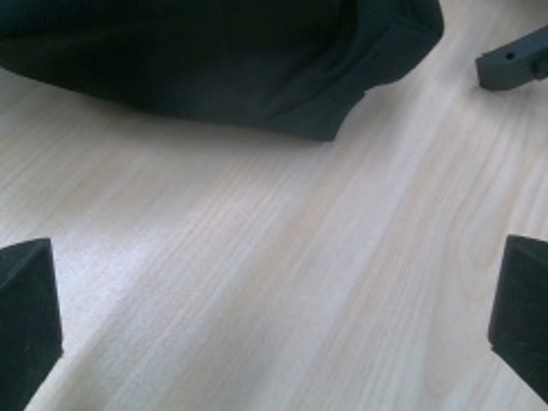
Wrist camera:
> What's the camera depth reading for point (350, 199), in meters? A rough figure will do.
approximately 0.17m
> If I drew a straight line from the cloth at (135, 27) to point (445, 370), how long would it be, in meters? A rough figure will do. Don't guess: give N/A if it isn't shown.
approximately 0.13m
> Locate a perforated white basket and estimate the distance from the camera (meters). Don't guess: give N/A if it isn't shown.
N/A
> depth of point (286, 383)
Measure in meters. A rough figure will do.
approximately 0.14m
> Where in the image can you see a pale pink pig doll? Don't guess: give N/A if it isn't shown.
N/A
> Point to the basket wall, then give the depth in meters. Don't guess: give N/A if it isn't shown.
N/A
